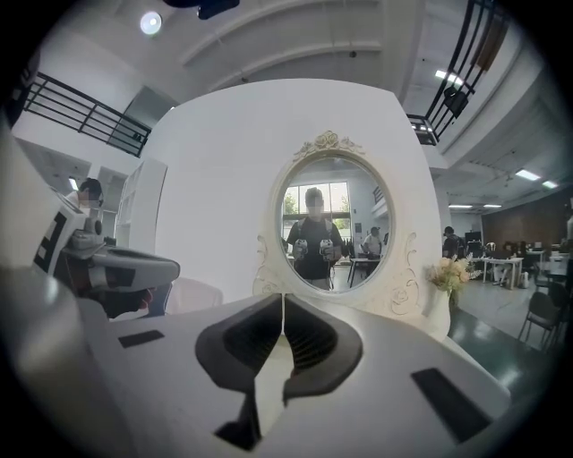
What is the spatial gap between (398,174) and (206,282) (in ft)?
3.591

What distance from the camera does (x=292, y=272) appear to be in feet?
1.674

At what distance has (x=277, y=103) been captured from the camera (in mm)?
675

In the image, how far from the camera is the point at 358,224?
1.613 ft

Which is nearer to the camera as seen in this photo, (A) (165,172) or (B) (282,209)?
(B) (282,209)

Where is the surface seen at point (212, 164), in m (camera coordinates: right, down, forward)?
(-0.488, -0.404, 0.783)

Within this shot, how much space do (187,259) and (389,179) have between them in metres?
1.167

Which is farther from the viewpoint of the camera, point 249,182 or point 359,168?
point 249,182

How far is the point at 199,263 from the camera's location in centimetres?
72.4

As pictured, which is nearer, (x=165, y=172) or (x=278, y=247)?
(x=278, y=247)

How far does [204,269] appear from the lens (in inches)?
27.77

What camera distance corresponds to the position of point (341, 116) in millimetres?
542

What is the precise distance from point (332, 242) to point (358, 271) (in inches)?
5.92

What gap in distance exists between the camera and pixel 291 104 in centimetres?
64.0

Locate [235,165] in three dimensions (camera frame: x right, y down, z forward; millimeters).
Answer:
(-289, -343, 706)

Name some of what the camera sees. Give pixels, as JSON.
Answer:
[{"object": "mirror", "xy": [333, 224]}]

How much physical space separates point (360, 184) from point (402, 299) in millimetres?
473

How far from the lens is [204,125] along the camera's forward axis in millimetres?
919
